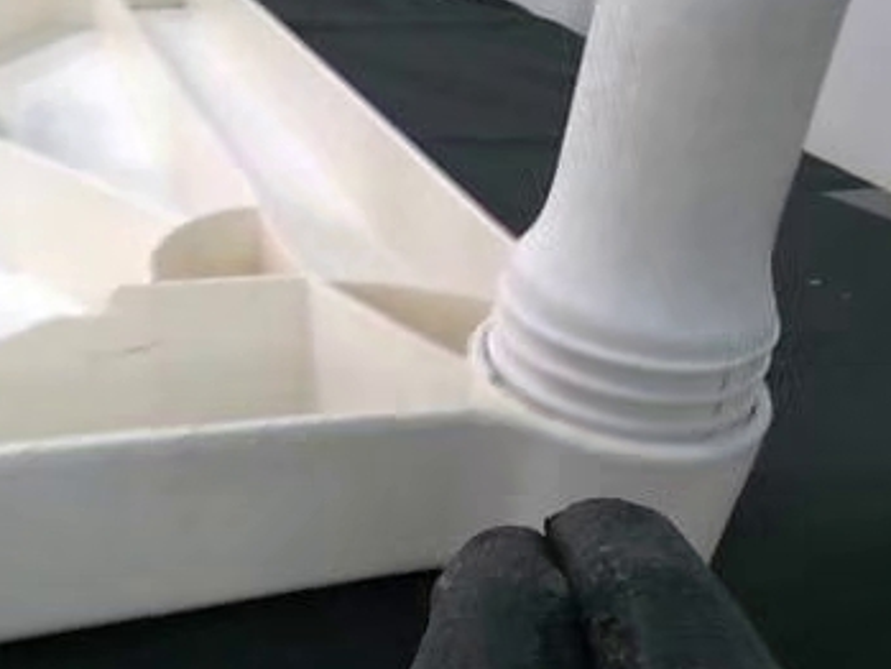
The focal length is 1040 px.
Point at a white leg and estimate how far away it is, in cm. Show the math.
Pixel: (634, 328)
Edges: (581, 89), (799, 151)
Apparent span = √((799 - 581)² + (151 - 89)²) = 227 px
Actual span ≈ 3.4 cm
Depth = focal length × actual span / apparent span = 1040 × 3.4 / 227 = 15.6 cm
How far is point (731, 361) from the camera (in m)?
0.165
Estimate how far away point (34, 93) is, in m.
0.348
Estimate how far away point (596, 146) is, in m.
0.154
